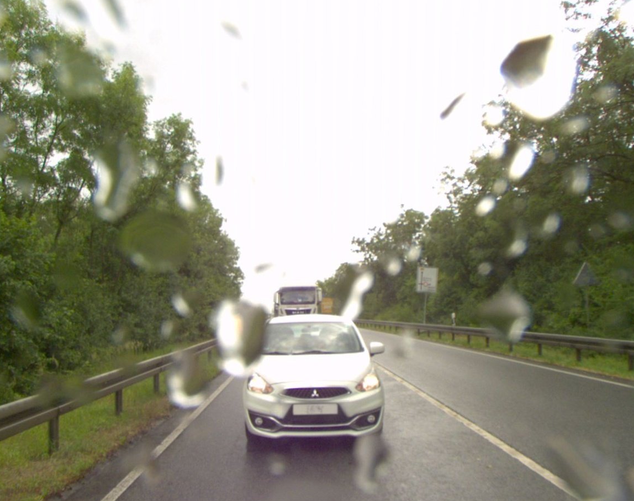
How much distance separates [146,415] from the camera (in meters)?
7.70

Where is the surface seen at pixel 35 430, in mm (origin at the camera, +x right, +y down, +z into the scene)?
(-2763, 1747, 4572)

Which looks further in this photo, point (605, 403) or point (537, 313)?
point (537, 313)

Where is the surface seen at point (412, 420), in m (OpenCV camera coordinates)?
(1.43, 2.56, 7.38)

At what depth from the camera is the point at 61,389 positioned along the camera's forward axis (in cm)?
1012

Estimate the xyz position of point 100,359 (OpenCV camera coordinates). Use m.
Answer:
(-5.68, 2.84, 12.57)

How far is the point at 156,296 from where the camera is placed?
20.8 m

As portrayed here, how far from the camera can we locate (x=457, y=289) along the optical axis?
32463 mm

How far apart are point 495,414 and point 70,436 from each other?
6.25 m

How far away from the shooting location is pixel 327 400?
542 centimetres

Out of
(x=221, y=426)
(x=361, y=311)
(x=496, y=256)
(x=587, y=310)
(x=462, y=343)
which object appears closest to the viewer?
(x=221, y=426)

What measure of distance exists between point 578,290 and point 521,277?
19.7 feet

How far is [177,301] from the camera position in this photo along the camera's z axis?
1016 inches

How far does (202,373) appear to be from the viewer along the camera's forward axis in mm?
11837

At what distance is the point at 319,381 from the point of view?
543cm

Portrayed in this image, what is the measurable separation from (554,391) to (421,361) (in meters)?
5.88

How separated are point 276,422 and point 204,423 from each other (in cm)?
247

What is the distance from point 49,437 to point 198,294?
82.2 feet

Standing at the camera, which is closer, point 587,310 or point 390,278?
point 587,310

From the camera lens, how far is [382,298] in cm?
5661

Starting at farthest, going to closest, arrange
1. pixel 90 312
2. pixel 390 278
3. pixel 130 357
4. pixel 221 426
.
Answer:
pixel 390 278 → pixel 130 357 → pixel 90 312 → pixel 221 426

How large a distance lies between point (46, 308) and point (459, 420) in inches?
373

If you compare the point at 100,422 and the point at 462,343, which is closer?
the point at 100,422
